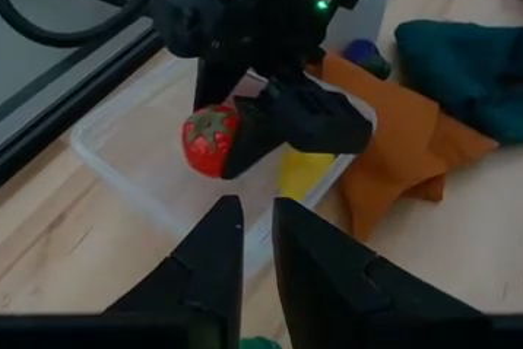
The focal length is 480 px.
Straight-line range from the fingertips to the tupperware at (135,158): thirty-one centimetres.
